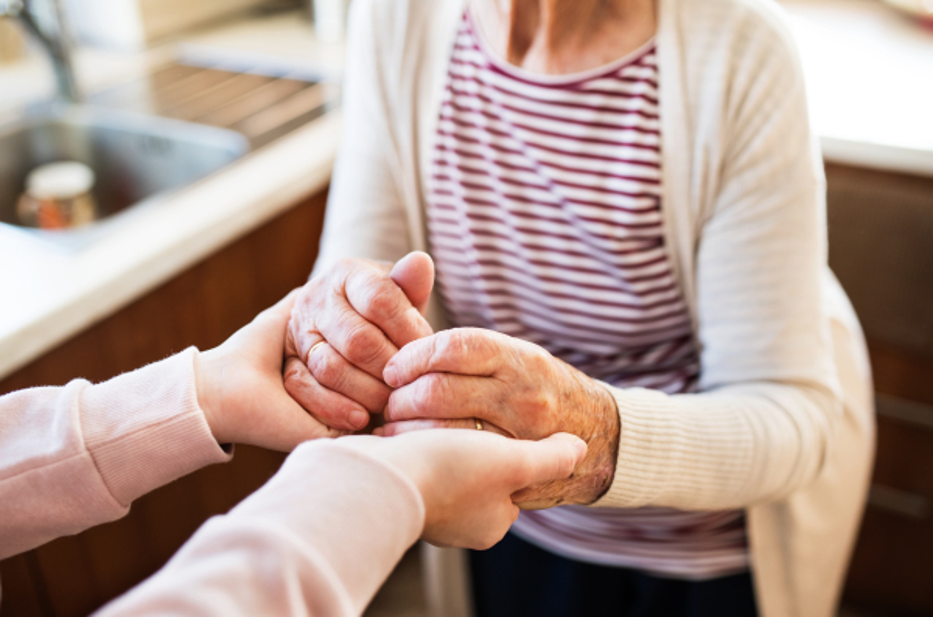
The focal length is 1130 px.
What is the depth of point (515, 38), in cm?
96.2
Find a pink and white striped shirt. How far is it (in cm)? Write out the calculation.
Location: (573, 264)
Edge pixels: (465, 17), (666, 572)
Size in pixels = √((666 − 465)² + (572 − 17)²) = 590 px
Actual size ≈ 50.7 cm
Distance from the camera = focal length × actual size ÷ size in pixels = 1130 × 50.7 ÷ 590 = 97.1 cm
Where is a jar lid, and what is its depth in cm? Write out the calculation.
Location: (59, 181)
Edge pixels: (27, 184), (94, 177)
Size in pixels = √((94 − 27)² + (184 − 177)²) = 67 px
Actual size ≈ 7.5 cm
Distance from the camera = focal length × actual size ÷ size in pixels = 1130 × 7.5 ÷ 67 = 126.5 cm
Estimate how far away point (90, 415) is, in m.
0.763
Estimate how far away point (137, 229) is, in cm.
103.6
